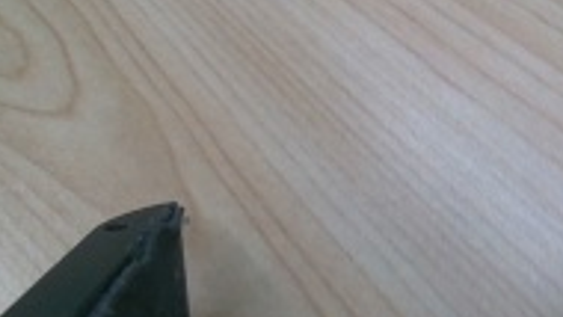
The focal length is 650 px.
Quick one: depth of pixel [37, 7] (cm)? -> around 14.1 centimeters
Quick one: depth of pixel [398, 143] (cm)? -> around 11.8 centimeters
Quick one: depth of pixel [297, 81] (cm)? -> around 12.7 centimeters
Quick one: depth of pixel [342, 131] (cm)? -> around 12.0 centimeters
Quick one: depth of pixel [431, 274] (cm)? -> around 10.5 centimeters
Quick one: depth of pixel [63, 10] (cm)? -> around 14.0 centimeters
